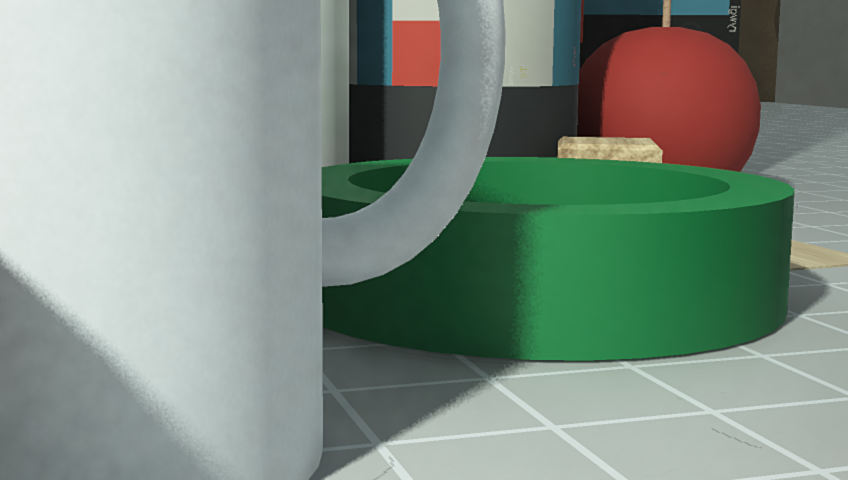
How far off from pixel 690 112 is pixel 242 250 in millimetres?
254

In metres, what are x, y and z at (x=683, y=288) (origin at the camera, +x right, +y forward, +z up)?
(0.043, 0.193, -0.008)

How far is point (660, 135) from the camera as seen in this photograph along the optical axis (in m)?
0.354

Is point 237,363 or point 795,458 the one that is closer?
point 237,363

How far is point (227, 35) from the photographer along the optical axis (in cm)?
11.6

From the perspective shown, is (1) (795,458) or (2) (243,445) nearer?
(2) (243,445)

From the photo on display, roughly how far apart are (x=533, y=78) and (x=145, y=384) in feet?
0.713

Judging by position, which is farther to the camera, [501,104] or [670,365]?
[501,104]

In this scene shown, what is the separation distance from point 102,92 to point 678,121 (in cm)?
26.7

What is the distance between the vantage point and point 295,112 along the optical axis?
0.128 m

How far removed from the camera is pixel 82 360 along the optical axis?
0.364 feet

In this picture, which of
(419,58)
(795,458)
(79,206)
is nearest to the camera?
(79,206)

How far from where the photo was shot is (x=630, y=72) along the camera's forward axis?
358 mm

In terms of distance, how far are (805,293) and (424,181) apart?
4.48 inches

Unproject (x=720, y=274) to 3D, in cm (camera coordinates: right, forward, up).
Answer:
(5.0, 19.6, -0.6)

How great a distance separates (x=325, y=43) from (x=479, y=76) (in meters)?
0.114

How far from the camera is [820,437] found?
0.509 feet

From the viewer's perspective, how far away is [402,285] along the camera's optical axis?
196 mm

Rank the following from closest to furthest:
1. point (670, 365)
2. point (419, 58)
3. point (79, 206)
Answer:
point (79, 206) → point (670, 365) → point (419, 58)

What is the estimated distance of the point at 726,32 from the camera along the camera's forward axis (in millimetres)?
430

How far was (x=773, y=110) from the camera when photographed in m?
1.005

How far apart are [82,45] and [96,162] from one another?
0.011m

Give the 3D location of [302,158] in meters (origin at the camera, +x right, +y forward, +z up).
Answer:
(-0.014, 0.131, 0.009)
